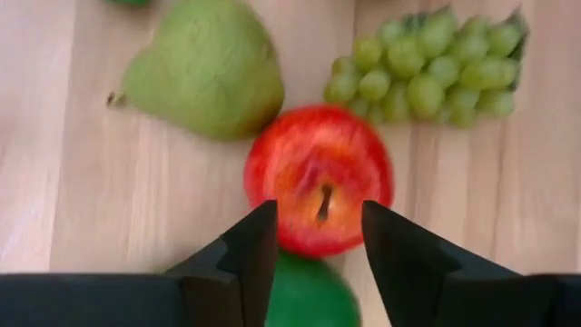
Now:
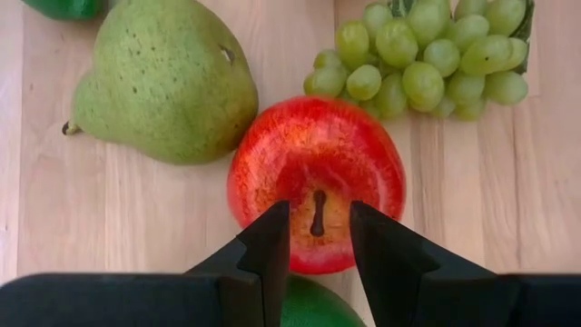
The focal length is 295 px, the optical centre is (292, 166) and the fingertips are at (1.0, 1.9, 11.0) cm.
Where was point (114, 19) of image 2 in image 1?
[179, 6]
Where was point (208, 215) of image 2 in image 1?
[225, 187]
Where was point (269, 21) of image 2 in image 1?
[296, 20]
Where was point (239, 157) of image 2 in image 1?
[259, 145]
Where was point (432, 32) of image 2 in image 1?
[438, 49]
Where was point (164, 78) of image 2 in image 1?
[215, 62]
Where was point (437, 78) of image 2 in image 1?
[437, 90]
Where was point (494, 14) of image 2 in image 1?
[493, 38]
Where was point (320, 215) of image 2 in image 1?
[326, 204]
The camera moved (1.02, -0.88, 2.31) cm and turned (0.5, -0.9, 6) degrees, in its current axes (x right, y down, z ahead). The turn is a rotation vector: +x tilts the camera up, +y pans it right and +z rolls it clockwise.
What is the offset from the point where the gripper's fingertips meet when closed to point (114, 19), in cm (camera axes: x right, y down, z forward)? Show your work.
In image 1: (179, 6)
Lens distortion: small
Corrected for the turn = (179, 6) rotated by (-0.5, 0.9, -6) degrees = (169, 23)
Disparity in x = 169 − 114 = 55 px
Pixels from centre = 169 − 292 = -123 px
Depth = (focal length × move right − pixels from centre × move ahead) / disparity = (295 × 1.02 − (-123) × 2.31) / 55 = (300.9 − (-284.13)) / 55 = 585.03 / 55 = 10.6 cm
Right of the camera = (x − centre x) × depth / focal length = (114 − 292) × 10.6 / 295 = -6.4 cm
Down from the camera = (y − centre y) × depth / focal length = (19 − 166) × 10.6 / 295 = -5.3 cm
Offset = (right, down, depth) − fingertips = (-6.4, -5.3, 10.6) − (1.0, 1.9, 11.0) = (-7.4, -7.2, -0.4) cm
Between the fingers? no
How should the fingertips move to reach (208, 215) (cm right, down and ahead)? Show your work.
In image 1: (225, 187)
Lens distortion: small
Corrected for the turn = (225, 187) rotated by (-0.5, 0.9, -6) degrees = (232, 196)
Disparity in x = 232 − 208 = 24 px
Pixels from centre = 232 − 292 = -60 px
Depth = (focal length × move right − pixels from centre × move ahead) / disparity = (295 × 1.02 − (-60) × 2.31) / 24 = (300.9 − (-138.6)) / 24 = 439.5 / 24 = 18.3 cm
Right of the camera = (x − centre x) × depth / focal length = (208 − 292) × 18.3 / 295 = -5.2 cm
Down from the camera = (y − centre y) × depth / focal length = (215 − 166) × 18.3 / 295 = 3.0 cm
Offset = (right, down, depth) − fingertips = (-5.2, 3.0, 18.3) − (1.0, 1.9, 11.0) = (-6.2, 1.1, 7.3) cm
Between the fingers? no
